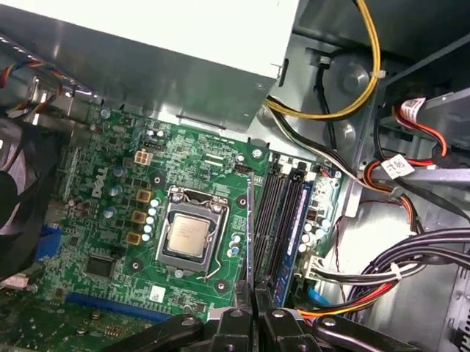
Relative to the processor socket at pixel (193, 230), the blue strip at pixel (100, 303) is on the left in the image.
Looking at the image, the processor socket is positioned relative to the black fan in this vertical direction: down.
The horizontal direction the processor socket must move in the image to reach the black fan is left.
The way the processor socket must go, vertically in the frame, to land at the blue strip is down.
